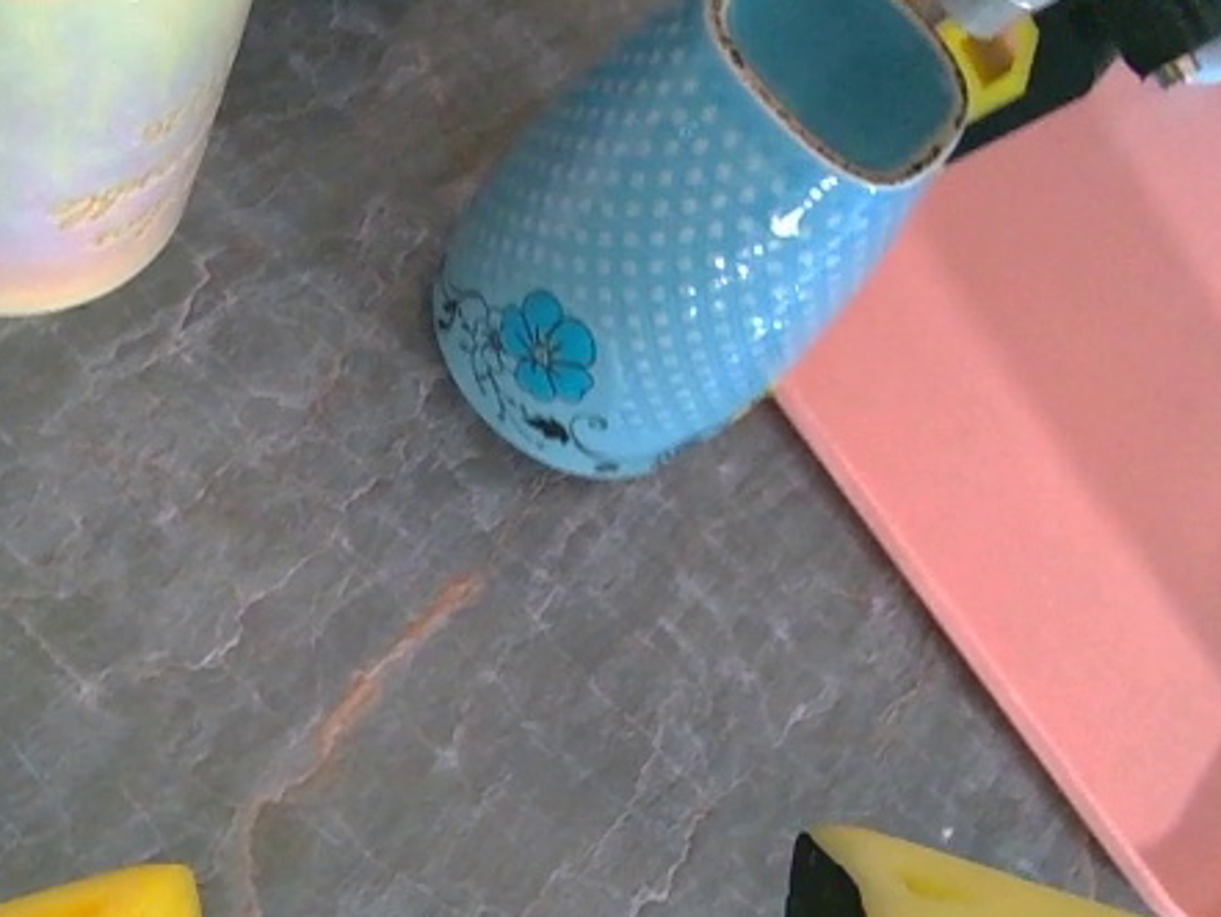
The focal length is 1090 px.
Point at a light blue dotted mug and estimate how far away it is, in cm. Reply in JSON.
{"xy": [672, 233], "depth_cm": 19.6}
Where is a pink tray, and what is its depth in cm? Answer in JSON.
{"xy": [1089, 401], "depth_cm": 36.1}
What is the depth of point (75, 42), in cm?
14.6
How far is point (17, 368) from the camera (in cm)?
22.9
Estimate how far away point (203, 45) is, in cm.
17.0
